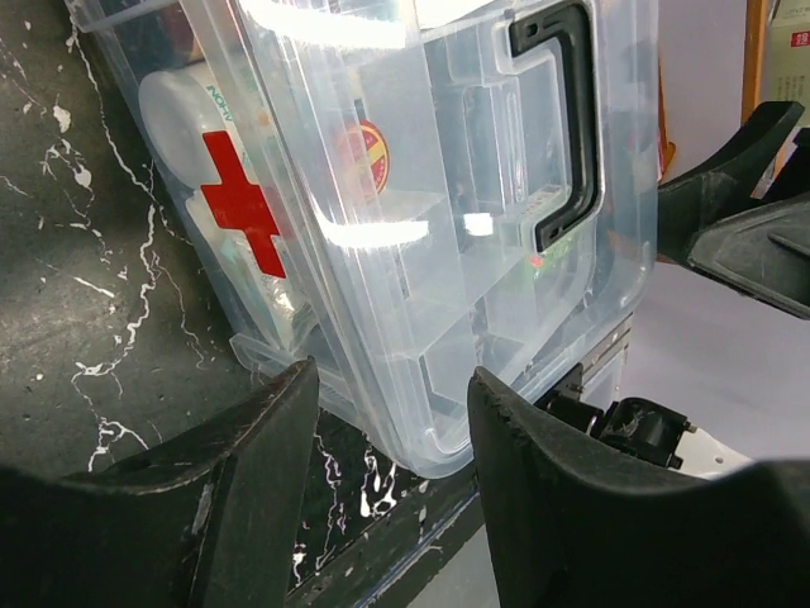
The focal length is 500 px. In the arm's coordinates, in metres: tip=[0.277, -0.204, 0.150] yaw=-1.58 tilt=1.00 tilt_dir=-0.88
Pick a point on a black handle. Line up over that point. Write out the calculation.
Black handle: at (563, 22)
Spot straight below the gripper: (376, 365)
Gap right in the image ≈ 0.068 m
Gap up in the image ≈ 0.104 m
Image right, in the arm's axes = (cos(yaw), sin(yaw)) = (cos(-1.58), sin(-1.58)) = (-0.009, -1.000)
Image up, in the arm's axes = (-sin(yaw), cos(yaw)) = (1.000, -0.009)
Move = gap right × image right + gap up × image up = 0.068 × (-0.009, -1.000) + 0.104 × (1.000, -0.009) = (0.103, -0.069) m
New position = tip + move = (0.277, -0.204) + (0.103, -0.069) = (0.380, -0.273) m
Length of the move = √(0.103² + (-0.069)²) = 0.124 m
Lined up already (within 0.02 m)? 0.124 ≥ 0.02, so no
